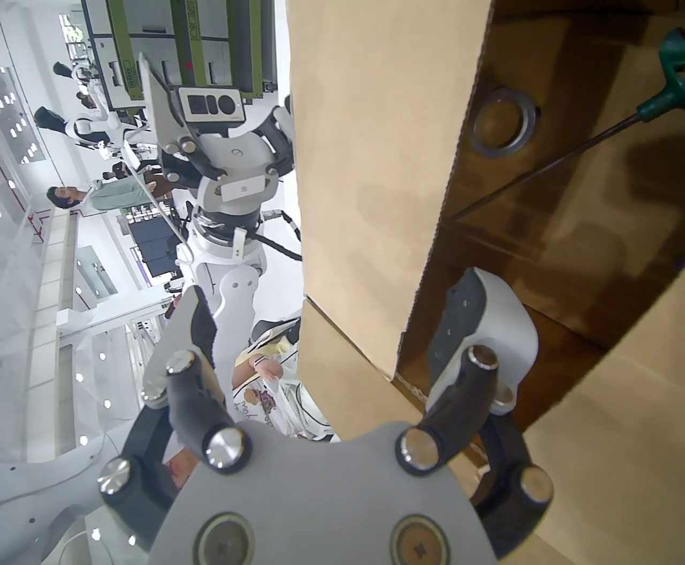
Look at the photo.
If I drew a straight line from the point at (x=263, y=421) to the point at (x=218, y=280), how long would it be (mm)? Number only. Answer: 903
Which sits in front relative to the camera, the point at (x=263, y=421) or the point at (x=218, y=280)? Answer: point at (x=218, y=280)
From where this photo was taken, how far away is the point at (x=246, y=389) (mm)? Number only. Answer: 1062
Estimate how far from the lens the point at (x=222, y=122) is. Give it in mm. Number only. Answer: 252
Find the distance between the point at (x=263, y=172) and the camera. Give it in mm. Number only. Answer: 215
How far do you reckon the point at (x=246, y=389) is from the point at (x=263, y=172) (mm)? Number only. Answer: 1063
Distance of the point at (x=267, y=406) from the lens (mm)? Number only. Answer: 1014
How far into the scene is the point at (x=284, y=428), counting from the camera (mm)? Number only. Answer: 980
